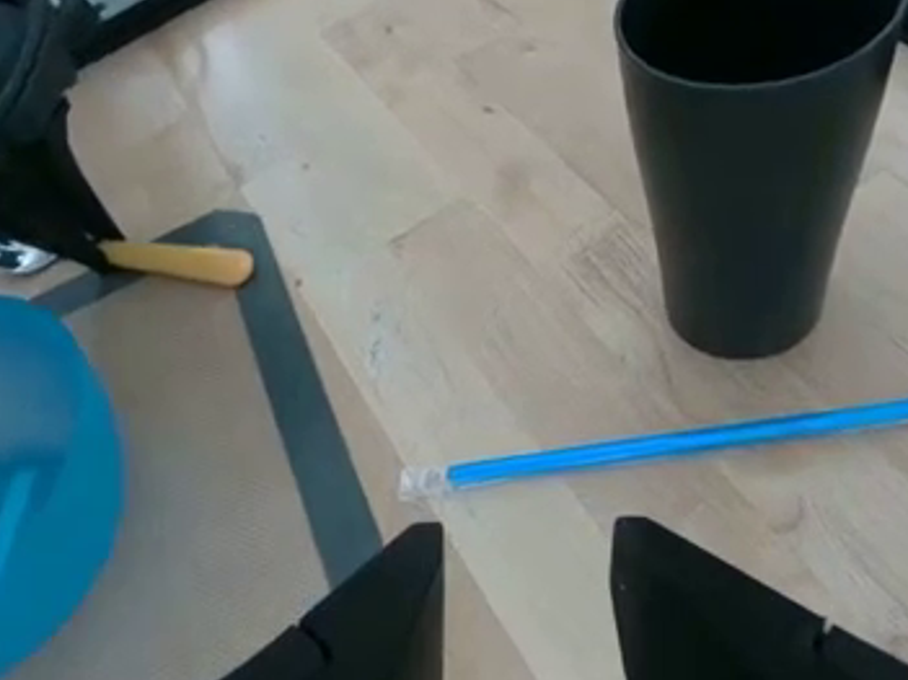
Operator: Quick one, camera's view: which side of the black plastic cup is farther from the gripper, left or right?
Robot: right
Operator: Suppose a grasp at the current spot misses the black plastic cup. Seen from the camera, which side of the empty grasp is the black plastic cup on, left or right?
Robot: right
